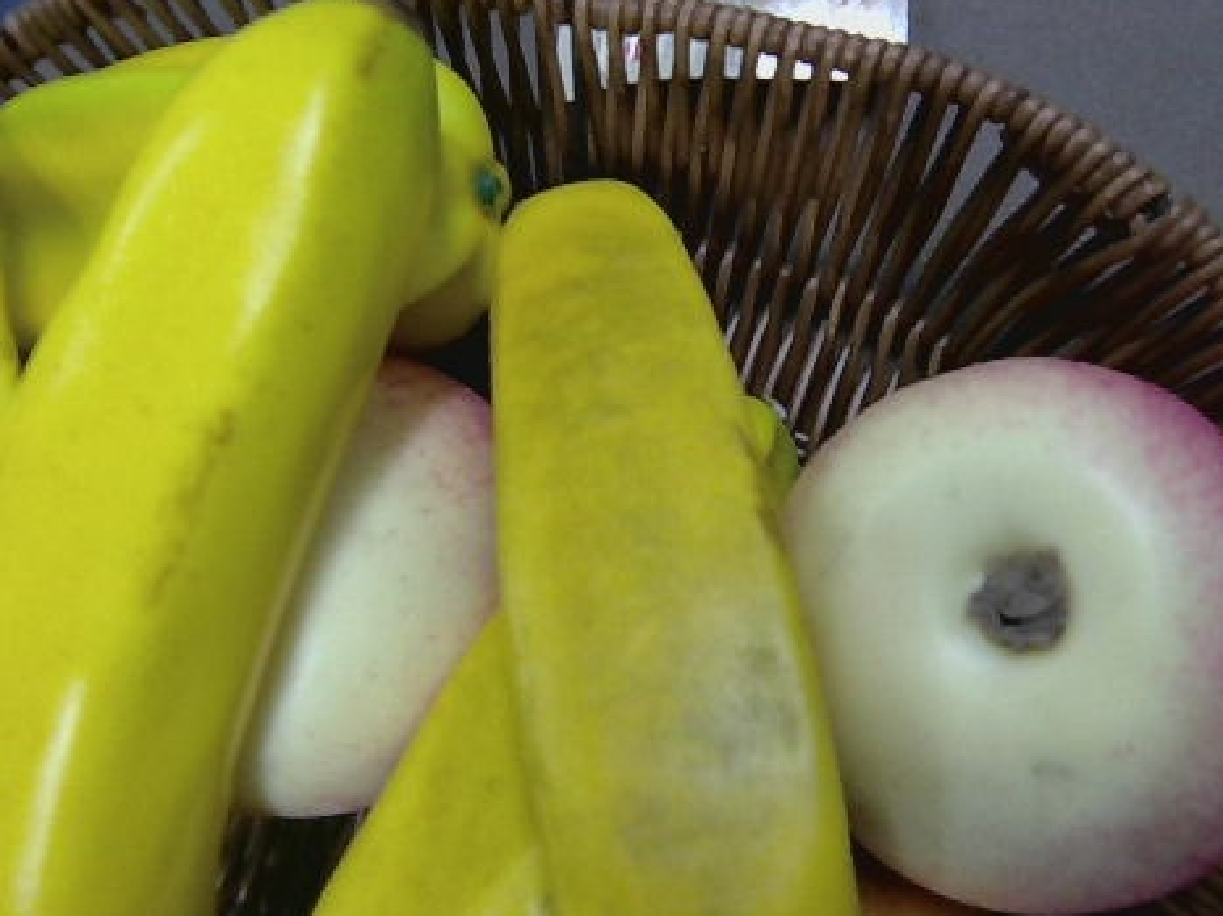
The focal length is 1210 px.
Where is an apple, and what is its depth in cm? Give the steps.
Pixel: (1066, 623)
Edge pixels: (1002, 360), (1130, 905)
Span in pixels = sqrt((1130 - 1002)^2 + (905 - 360)^2) = 560 px
Physical span: about 7.5 cm
Depth = focal length * physical span / span in pixels = 1210 * 7.5 / 560 = 16.2 cm
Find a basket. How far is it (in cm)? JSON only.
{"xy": [896, 216], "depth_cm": 21.9}
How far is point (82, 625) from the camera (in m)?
0.15
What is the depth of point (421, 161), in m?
0.18
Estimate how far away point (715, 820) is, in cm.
13.9
